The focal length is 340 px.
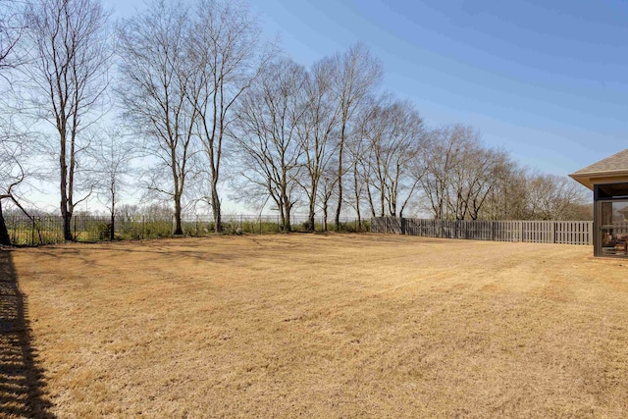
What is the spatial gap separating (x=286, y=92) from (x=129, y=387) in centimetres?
2120

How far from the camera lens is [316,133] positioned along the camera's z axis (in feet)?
76.4

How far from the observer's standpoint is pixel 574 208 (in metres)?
29.4

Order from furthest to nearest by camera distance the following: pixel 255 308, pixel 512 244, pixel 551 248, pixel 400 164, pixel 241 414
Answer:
pixel 400 164, pixel 512 244, pixel 551 248, pixel 255 308, pixel 241 414

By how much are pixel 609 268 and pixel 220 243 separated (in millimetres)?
12776

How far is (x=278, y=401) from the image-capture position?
2.39 m

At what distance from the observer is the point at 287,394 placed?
2.47 meters

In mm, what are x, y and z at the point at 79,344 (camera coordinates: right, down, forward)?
(-2300, 1331, 3338)

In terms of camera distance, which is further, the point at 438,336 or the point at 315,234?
the point at 315,234

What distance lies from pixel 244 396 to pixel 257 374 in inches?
13.0

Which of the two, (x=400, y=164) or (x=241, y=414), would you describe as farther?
(x=400, y=164)

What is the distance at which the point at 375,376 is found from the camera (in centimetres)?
275

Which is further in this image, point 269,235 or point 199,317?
point 269,235

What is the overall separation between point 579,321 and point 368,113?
22.7m

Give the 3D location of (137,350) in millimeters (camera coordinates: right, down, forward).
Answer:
(-1667, 1338, 3215)

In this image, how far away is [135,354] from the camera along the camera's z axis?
10.3 feet

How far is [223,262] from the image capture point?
9211 millimetres

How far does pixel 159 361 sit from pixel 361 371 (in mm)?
1766

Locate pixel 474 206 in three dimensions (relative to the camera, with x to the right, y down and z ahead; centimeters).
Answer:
(1448, -27, 3066)

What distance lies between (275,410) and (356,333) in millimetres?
1591

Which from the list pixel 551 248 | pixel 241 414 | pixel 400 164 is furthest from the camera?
pixel 400 164

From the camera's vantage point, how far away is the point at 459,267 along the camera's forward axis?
8.35 meters

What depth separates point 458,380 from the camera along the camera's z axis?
2684mm
